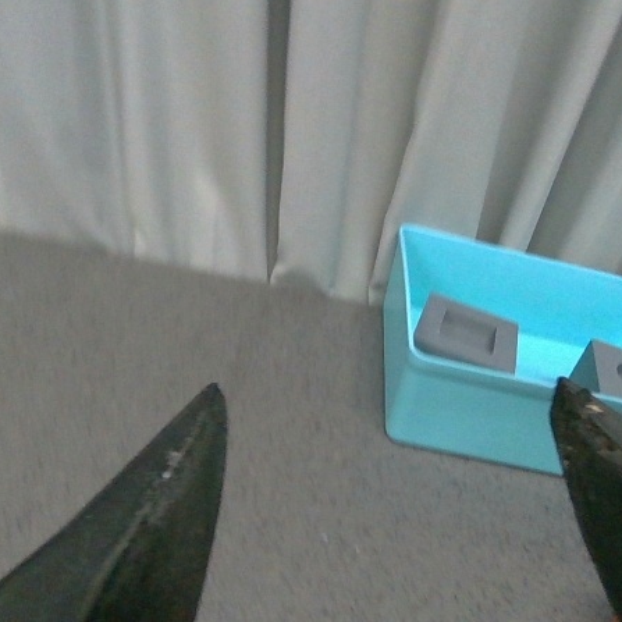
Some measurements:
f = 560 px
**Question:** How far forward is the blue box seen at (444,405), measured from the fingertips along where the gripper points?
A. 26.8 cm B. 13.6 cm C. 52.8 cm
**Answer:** A

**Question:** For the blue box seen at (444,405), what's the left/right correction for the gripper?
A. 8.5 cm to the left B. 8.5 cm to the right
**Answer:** B

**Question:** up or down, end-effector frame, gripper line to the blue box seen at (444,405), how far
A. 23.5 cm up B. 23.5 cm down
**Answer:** B

